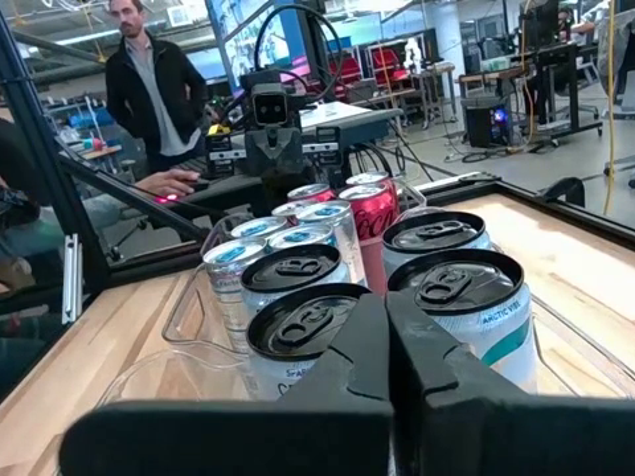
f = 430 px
**Question:** Would you say point 623,267 or point 446,237 is farther from the camera?
**Answer:** point 623,267

**Question:** Need depth of point 517,143 from the camera. [centimetres] Leave out the unit.
**Answer:** 480.1

**Question:** Depth of point 550,327 from the viewer? [centimetres] Leave out the unit.
**Answer:** 37.8

**Question:** Depth of point 548,136 from the viewer? [centimetres] Leave out the unit.
**Answer:** 466.1

**Question:** What's the camera's distance to point 553,221? [centimetres] Leave out the unit.
**Answer:** 59.9

**Question:** What's the range from the camera to point 586,124? [centimetres] Leave out the unit.
**Answer:** 467.6

